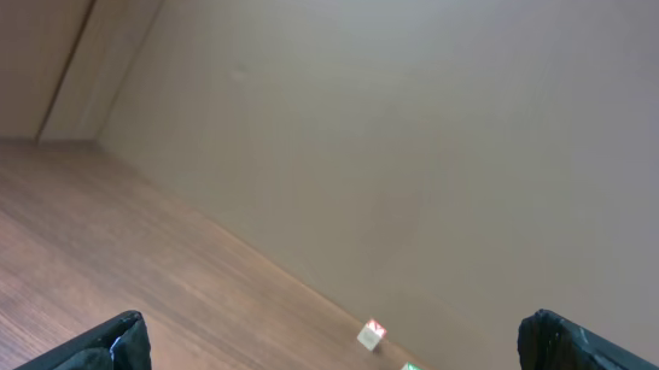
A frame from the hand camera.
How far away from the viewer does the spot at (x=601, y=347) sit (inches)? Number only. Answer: 2.8
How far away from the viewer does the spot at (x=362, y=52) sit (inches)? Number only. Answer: 24.4
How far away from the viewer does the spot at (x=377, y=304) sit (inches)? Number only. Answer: 25.9
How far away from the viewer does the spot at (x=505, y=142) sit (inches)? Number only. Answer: 23.1
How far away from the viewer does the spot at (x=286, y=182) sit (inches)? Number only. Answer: 26.3
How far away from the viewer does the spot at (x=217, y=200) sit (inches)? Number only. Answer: 27.5
